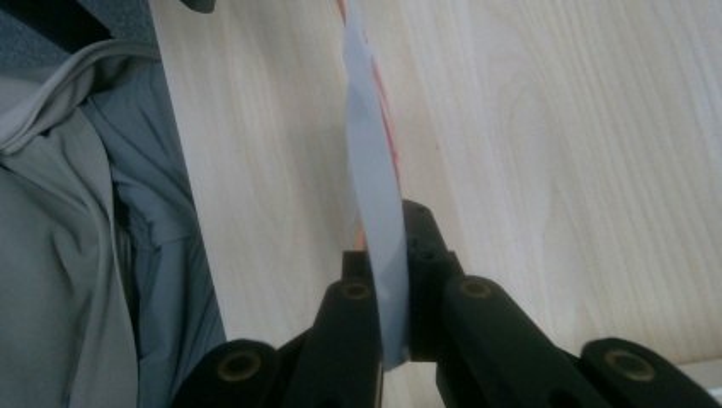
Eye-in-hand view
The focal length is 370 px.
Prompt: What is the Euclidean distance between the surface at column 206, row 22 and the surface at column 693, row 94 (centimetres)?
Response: About 36cm

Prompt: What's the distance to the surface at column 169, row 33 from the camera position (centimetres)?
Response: About 29cm

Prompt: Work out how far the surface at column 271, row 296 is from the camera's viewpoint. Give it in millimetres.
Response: About 276mm

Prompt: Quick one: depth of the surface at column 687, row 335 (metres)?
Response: About 0.25m

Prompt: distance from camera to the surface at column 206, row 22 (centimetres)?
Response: About 29cm

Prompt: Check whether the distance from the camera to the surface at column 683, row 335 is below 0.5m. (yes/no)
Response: Yes

